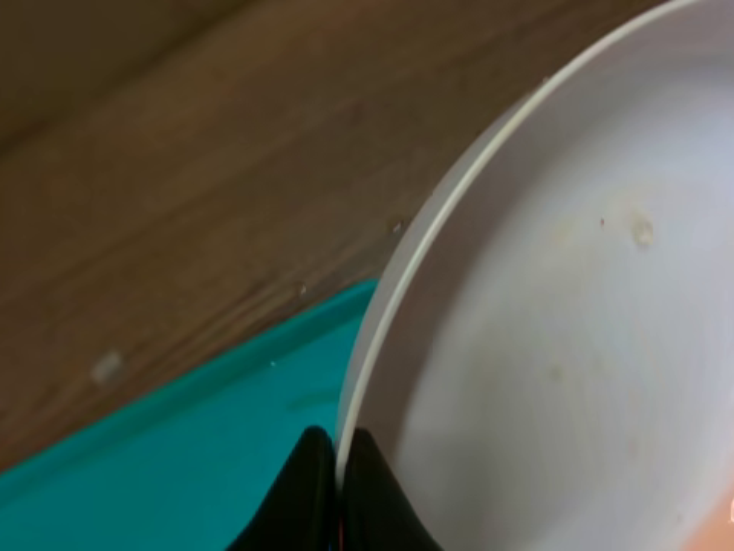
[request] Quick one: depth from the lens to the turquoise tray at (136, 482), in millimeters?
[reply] About 315 millimeters.
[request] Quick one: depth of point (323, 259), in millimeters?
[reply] About 340 millimeters.
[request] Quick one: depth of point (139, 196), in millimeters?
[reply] About 398 millimeters.
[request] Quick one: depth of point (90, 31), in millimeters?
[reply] About 401 millimeters.
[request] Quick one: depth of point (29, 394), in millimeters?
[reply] About 361 millimeters.
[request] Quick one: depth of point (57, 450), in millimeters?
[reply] About 334 millimeters.
